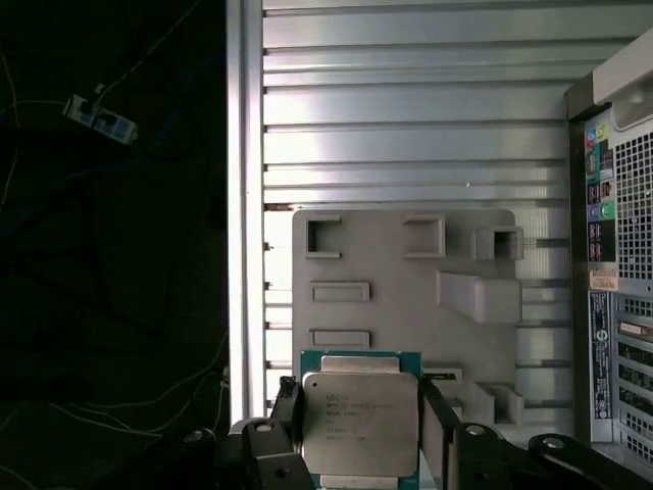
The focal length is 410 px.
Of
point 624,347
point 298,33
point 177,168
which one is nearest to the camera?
point 624,347

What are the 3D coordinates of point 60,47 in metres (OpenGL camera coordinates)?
(-0.829, 0.645, -1.257)

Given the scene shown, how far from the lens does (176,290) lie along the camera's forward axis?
4.078ft

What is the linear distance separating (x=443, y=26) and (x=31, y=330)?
1441 millimetres

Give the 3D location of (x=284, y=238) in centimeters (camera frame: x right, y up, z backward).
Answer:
(-4.1, 1.5, -40.9)

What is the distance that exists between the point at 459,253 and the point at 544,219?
0.091 m

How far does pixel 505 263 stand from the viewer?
0.393 meters

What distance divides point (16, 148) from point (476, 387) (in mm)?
1489

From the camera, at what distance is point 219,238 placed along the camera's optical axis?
1240 mm

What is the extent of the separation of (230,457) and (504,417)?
0.344 meters

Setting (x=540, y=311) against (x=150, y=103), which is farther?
(x=150, y=103)

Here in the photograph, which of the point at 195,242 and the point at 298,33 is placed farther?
the point at 195,242

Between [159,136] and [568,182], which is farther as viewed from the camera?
[159,136]

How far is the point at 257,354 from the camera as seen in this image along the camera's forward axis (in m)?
0.409

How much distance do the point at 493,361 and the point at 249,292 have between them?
250 mm

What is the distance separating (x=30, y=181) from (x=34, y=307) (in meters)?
0.399

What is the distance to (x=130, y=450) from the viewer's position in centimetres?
126.0

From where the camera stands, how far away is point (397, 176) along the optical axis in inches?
15.89

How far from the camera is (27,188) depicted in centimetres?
125.7

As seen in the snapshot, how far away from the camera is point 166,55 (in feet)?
4.075

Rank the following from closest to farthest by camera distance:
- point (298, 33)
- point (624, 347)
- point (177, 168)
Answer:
point (624, 347), point (298, 33), point (177, 168)

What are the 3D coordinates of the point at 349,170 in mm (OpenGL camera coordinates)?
(25, 82, -406)

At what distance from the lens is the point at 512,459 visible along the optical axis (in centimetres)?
10.2
